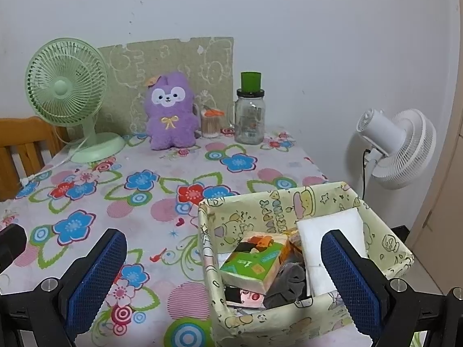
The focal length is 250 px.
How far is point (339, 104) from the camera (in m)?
0.795
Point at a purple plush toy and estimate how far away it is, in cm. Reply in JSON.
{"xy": [172, 125], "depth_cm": 63.2}
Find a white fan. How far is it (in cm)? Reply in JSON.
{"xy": [404, 139], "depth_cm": 64.8}
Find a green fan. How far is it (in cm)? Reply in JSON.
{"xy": [65, 81], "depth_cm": 45.5}
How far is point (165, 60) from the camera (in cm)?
68.4
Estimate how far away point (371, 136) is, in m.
0.687
